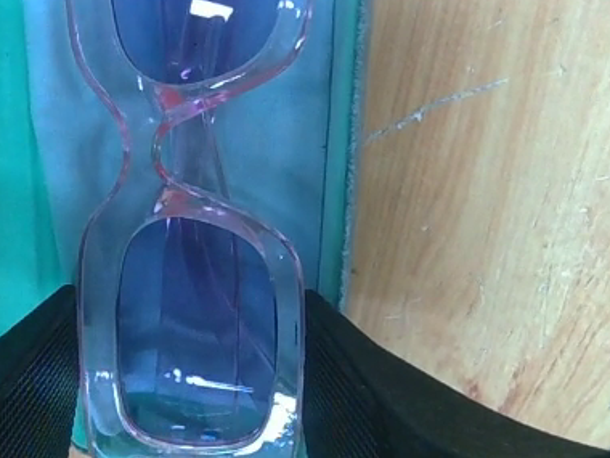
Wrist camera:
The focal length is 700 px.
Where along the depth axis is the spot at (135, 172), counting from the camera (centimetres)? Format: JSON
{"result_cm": 12.7}
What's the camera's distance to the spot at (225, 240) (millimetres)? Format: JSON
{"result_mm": 133}
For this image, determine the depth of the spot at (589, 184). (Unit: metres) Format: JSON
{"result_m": 0.145}
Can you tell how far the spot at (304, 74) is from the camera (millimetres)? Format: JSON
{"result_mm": 135}
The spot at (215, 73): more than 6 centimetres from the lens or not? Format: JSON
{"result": true}
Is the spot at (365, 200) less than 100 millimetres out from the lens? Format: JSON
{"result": false}
